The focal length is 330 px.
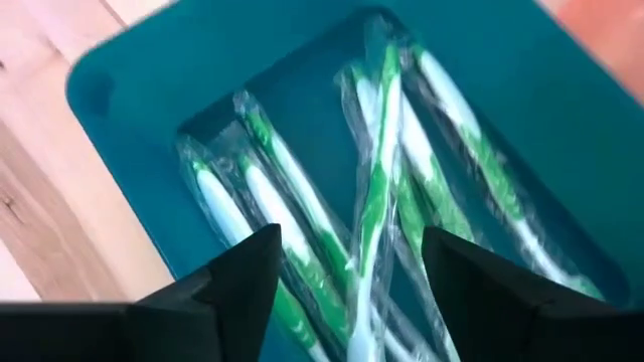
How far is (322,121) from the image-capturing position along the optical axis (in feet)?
0.64

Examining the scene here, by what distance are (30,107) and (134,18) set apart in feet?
0.28

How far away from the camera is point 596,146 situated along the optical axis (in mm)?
151

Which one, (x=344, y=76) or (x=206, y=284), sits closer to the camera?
(x=206, y=284)

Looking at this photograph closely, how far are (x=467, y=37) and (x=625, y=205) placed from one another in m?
0.11

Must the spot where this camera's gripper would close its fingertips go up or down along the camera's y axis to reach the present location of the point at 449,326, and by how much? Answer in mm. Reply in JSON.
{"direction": "down", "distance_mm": 21}

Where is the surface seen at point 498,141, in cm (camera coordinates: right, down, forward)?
(10.2, -2.4, 18.7)

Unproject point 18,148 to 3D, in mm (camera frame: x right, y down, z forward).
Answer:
(-187, -21, 200)

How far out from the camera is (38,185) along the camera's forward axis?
195 millimetres

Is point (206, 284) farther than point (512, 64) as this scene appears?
No

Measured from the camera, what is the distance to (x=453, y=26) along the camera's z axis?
18.1cm

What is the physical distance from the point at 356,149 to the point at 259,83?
0.239 feet

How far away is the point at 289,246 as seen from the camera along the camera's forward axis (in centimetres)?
17.1

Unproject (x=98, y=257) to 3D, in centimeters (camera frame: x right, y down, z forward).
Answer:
(-12.8, 4.3, 18.5)

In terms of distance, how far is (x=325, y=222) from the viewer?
0.17m

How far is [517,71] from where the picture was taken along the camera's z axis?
16.2 cm

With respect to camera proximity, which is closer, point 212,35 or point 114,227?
point 212,35

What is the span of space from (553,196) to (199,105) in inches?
8.19

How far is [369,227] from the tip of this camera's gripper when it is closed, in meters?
0.05

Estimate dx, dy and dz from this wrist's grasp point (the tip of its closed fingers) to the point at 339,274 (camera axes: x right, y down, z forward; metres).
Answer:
(-0.002, 0.028, 0.056)

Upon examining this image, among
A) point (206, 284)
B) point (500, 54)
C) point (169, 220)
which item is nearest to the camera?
point (206, 284)

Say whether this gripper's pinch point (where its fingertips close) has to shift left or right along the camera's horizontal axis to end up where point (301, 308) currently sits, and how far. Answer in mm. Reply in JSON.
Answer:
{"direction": "left", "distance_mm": 21}

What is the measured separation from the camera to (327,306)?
16.3 centimetres

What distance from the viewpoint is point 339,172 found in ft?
0.60

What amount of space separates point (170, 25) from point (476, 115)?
0.17 m

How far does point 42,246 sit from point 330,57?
203 mm

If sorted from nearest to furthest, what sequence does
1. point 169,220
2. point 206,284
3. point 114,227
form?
point 206,284
point 169,220
point 114,227
